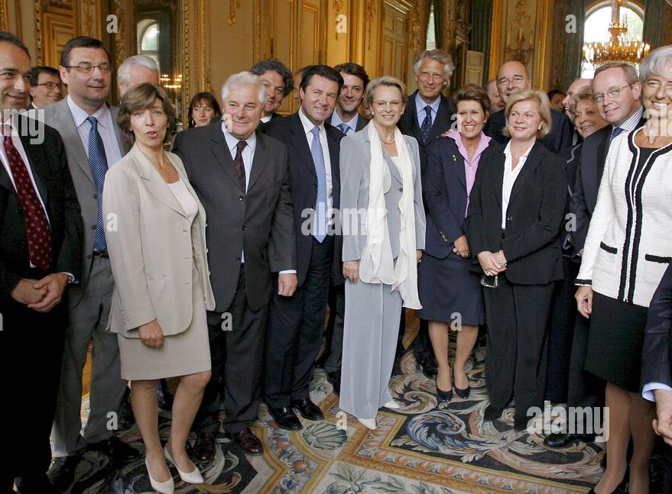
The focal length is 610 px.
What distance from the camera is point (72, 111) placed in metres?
2.77

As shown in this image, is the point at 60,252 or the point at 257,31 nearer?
the point at 60,252

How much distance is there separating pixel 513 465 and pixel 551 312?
3.02 feet

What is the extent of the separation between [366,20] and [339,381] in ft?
20.3

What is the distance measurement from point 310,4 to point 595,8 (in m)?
10.2

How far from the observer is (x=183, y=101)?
18.1ft

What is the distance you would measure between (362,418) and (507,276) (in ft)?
3.69

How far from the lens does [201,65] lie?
5480 mm

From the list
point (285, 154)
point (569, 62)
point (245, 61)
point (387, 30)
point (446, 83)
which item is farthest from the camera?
point (569, 62)

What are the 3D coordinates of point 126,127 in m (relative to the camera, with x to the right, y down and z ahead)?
(-0.87, -0.50, 2.55)

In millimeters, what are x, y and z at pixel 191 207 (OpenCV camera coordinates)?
(-622, -170, 2626)

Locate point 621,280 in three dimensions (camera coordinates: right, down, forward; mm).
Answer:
(1181, 140, 2499)

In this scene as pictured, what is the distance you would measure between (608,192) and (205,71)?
396 centimetres

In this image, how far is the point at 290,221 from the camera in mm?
3166

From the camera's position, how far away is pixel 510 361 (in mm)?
3434

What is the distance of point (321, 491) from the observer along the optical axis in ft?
8.88

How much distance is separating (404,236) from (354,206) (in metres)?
0.36

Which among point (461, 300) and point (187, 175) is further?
point (461, 300)

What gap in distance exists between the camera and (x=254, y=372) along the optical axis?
3153mm

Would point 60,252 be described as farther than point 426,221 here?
No

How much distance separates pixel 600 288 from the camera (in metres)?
2.60

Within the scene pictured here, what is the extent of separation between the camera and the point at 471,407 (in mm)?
3594

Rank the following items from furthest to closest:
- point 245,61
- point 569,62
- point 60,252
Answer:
point 569,62
point 245,61
point 60,252
